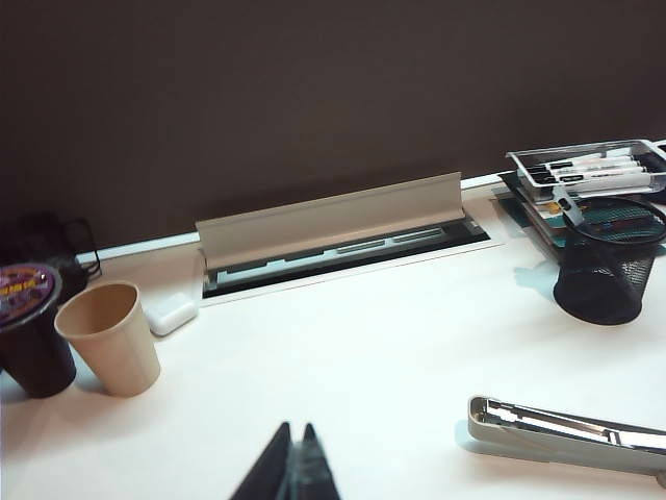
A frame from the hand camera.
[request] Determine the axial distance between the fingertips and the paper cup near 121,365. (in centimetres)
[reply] 26.3
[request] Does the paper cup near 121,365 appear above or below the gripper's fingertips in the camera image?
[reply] above
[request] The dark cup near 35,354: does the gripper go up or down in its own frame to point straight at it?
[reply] down
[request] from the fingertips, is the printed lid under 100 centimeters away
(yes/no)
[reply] yes
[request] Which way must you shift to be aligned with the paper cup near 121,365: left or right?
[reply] left
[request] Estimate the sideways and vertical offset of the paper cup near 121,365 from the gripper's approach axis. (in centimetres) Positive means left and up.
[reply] [19.5, -22.2]
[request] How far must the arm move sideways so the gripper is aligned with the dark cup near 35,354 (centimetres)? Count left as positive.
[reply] 27.2
